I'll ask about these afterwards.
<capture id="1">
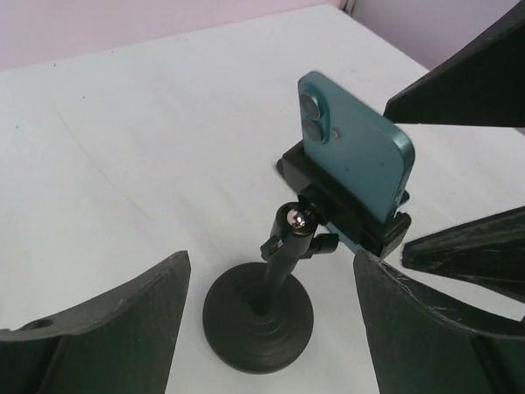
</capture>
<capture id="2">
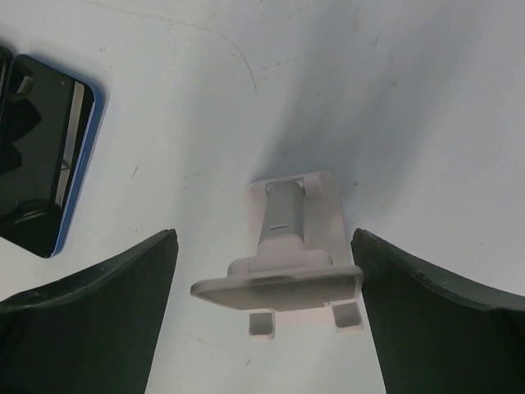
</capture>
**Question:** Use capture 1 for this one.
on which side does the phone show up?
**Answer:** Right.

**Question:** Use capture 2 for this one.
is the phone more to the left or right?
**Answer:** Left.

